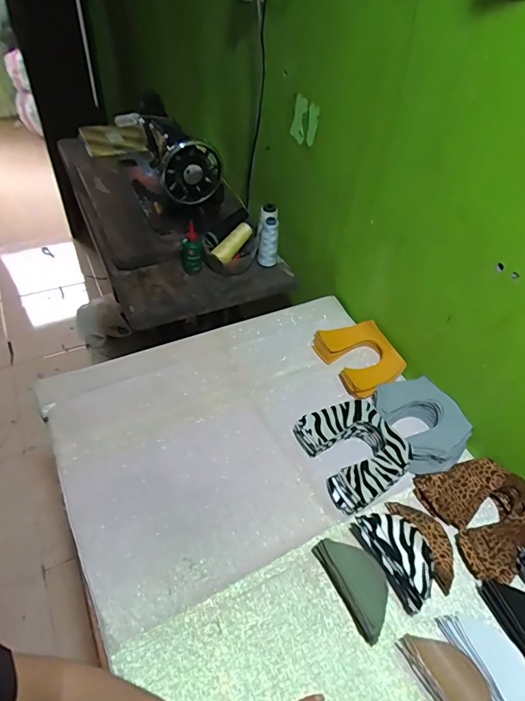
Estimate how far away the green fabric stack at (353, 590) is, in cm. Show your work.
Edges: (320, 540), (378, 638)
True span: about 14.5 cm
Span in pixels = sqrt((378 - 320)^2 + (638 - 540)^2) = 114 px
Focal length: about 430 px
Depth = focal length * true span / span in pixels = 430 * 14.5 / 114 = 54.7 cm
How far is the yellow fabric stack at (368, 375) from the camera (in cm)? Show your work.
Edges: (320, 330), (371, 395)
True span: about 15.8 cm
Span in pixels = sqrt((371 - 320)^2 + (395 - 330)^2) = 83 px
Depth = focal length * true span / span in pixels = 430 * 15.8 / 83 = 81.9 cm
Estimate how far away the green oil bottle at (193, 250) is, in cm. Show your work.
Edges: (192, 220), (191, 274)
True span: about 12.0 cm
Span in pixels = sqrt((192 - 191)^2 + (274 - 220)^2) = 54 px
Depth = focal length * true span / span in pixels = 430 * 12.0 / 54 = 95.6 cm
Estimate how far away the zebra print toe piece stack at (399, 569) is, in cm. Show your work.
Edges: (355, 517), (419, 611)
True span: about 15.0 cm
Span in pixels = sqrt((419 - 355)^2 + (611 - 517)^2) = 114 px
Depth = focal length * true span / span in pixels = 430 * 15.0 / 114 = 56.6 cm
